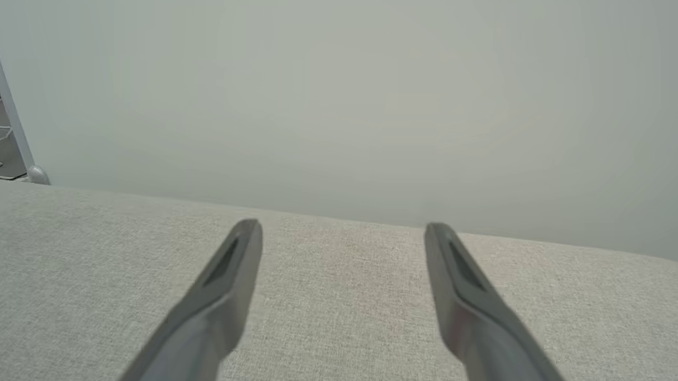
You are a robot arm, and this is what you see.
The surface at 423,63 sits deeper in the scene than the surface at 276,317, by 21.1 cm.
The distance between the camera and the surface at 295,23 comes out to 50.9 cm.
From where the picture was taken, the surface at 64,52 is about 60.8 cm away.
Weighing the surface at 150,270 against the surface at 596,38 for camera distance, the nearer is the surface at 150,270.
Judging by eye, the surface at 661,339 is 30.1 cm from the camera.
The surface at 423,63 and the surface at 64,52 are 53.4 cm apart.
